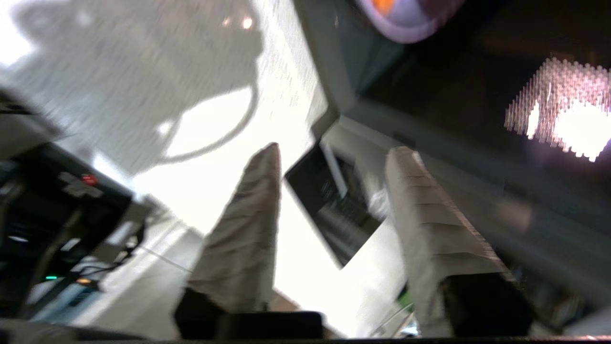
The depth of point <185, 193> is 28cm.
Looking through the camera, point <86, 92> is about 20cm away.
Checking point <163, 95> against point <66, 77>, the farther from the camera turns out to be point <163, 95>.
